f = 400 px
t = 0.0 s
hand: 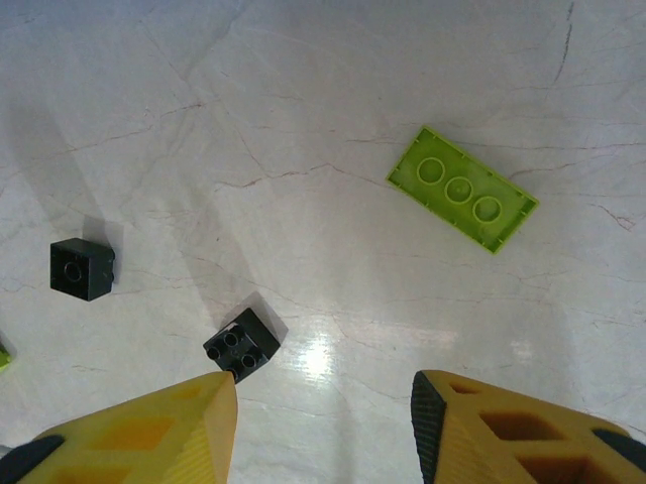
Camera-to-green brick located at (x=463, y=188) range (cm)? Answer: 18.9 cm
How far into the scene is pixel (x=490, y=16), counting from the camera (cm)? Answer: 17.8 cm
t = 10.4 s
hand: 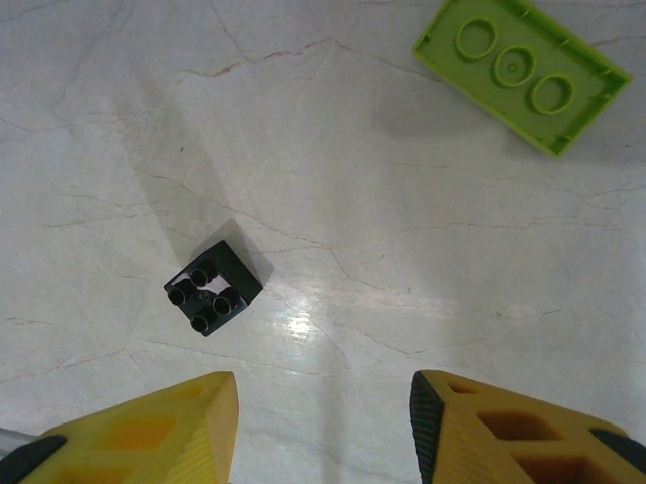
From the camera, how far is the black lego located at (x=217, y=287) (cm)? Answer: 18.0 cm
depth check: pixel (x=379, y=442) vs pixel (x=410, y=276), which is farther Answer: pixel (x=379, y=442)
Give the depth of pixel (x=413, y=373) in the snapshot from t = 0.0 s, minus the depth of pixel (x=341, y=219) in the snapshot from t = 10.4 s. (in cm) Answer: 5.1 cm
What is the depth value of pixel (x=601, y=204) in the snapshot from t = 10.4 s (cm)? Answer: 15.0 cm
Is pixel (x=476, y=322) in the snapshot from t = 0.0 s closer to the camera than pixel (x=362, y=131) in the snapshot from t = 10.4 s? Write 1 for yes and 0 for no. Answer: 0
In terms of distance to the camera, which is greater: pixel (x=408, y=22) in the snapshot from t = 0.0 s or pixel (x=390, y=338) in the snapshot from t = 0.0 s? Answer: pixel (x=390, y=338) in the snapshot from t = 0.0 s
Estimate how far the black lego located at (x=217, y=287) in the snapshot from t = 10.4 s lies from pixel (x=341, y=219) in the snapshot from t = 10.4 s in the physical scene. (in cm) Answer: 6.4 cm
